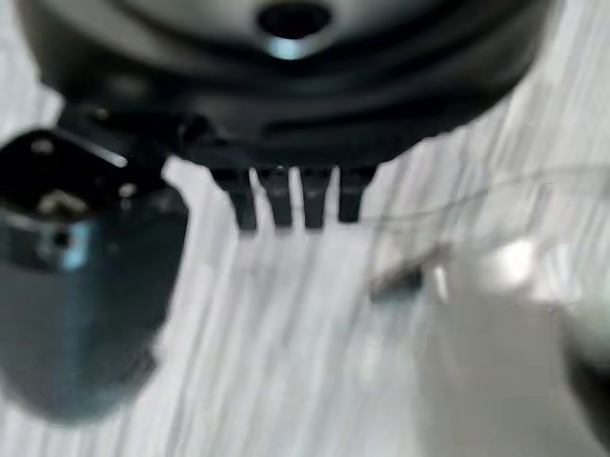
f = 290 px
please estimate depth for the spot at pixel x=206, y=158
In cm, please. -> 7.7 cm.
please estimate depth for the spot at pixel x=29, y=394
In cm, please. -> 12.2 cm.
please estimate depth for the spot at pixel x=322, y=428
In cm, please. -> 67.1 cm.
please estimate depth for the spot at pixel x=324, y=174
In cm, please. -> 10.9 cm.
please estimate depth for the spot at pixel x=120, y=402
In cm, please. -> 13.8 cm.
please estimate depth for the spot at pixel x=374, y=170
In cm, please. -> 10.2 cm.
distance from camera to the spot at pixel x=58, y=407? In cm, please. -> 12.7 cm.
